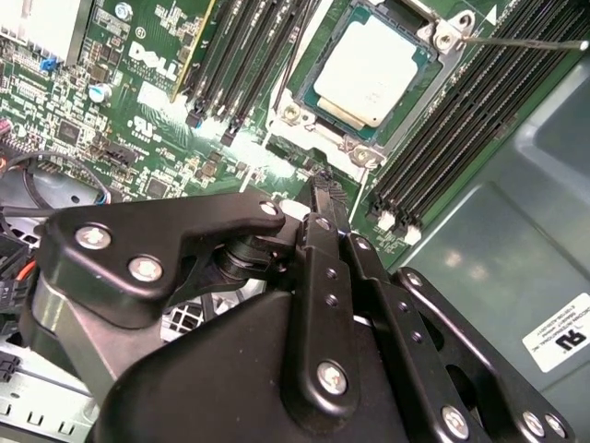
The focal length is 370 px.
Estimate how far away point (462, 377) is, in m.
0.100
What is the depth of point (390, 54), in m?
0.180
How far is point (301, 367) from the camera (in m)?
0.063
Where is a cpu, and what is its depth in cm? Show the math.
Pixel: (373, 72)
Endpoints: (335, 48), (403, 92)
Size in pixels = √((403 − 335)² + (92 − 48)²) = 81 px
Actual size ≈ 4.2 cm
Distance from the camera = focal length × actual size ÷ size in pixels = 370 × 4.2 ÷ 81 = 19.2 cm
